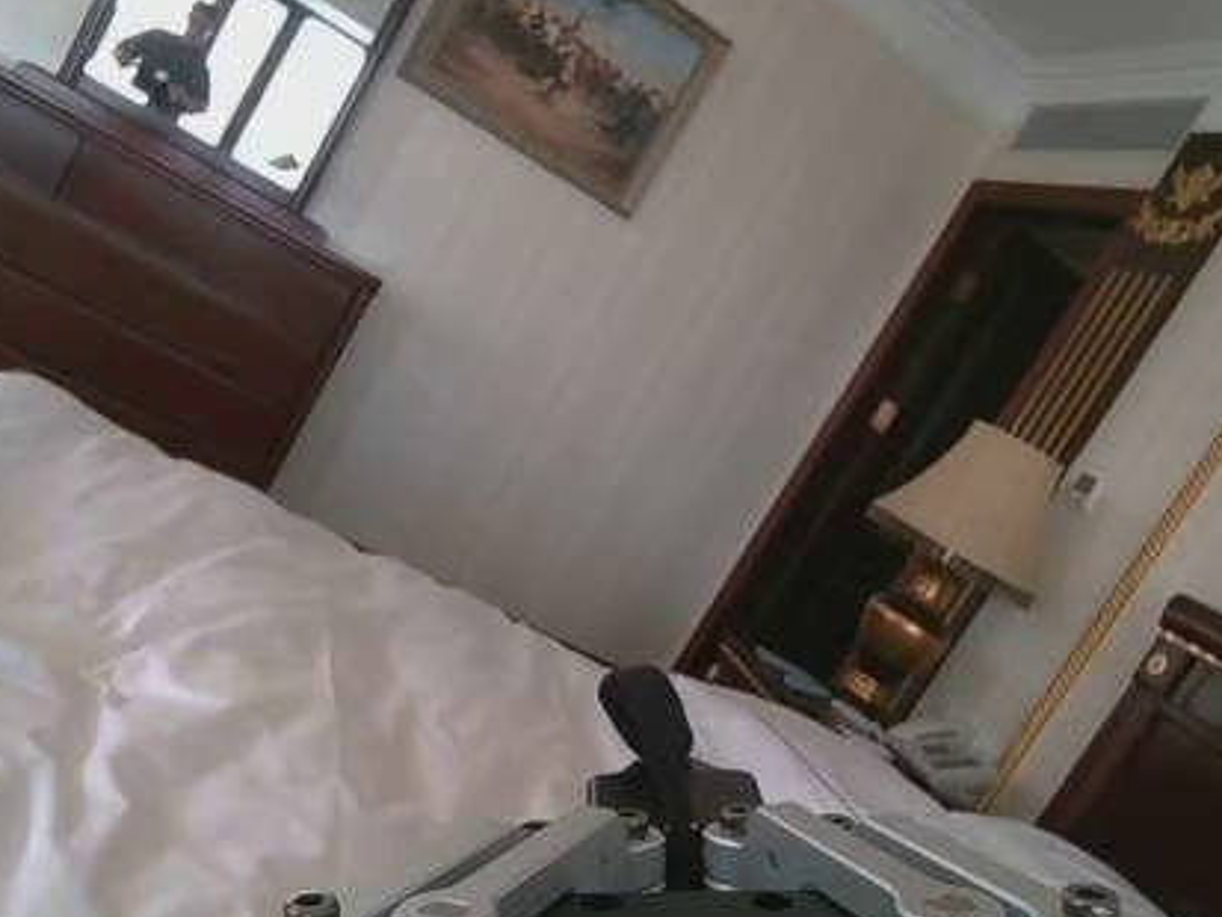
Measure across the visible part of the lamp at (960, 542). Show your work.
Physical size ≈ 60.3 cm
Opposite edges: (856, 640), (1051, 459)
Size in pixels = √((1051 - 856)² + (640 - 459)²) = 266 px
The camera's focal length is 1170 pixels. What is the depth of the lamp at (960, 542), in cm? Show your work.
Depth = focal length × physical size / size in pixels = 1170 × 60.3 / 266 = 265.2 cm
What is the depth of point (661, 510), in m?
3.872
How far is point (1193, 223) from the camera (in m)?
2.813
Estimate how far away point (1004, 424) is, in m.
3.084
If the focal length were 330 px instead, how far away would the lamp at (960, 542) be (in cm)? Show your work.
Depth = focal length × physical size / size in pixels = 330 × 60.3 / 266 = 74.8 cm
